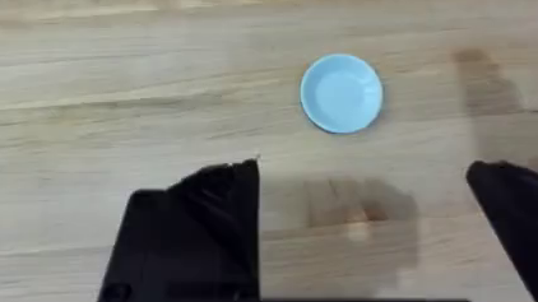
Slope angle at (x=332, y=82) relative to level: 4°
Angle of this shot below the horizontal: 81°
